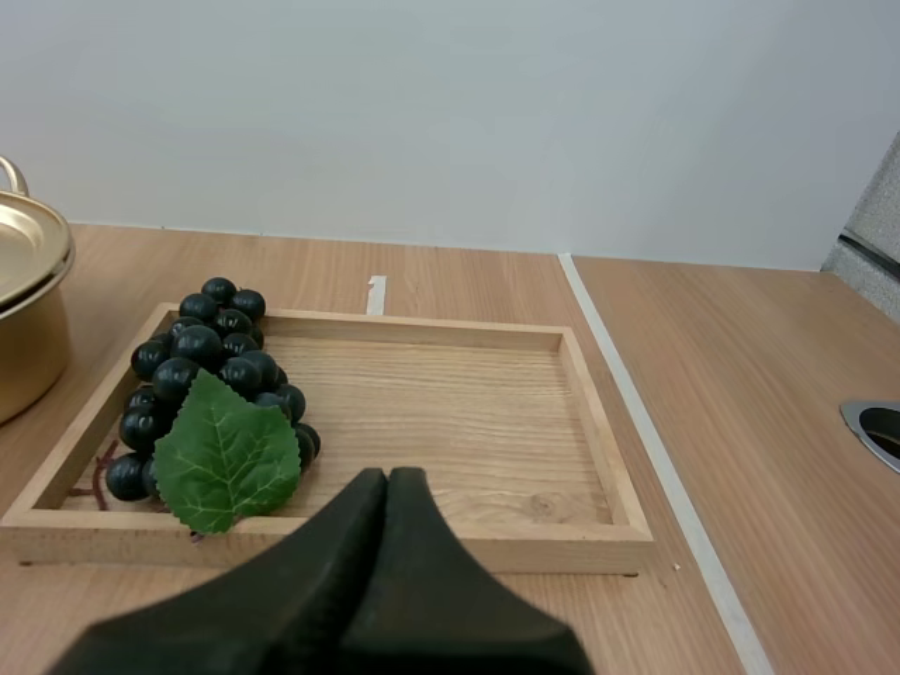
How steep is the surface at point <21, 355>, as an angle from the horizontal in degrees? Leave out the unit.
78
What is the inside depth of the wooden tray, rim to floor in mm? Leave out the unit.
16
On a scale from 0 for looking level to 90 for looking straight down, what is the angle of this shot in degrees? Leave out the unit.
36
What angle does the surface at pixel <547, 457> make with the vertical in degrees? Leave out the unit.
89
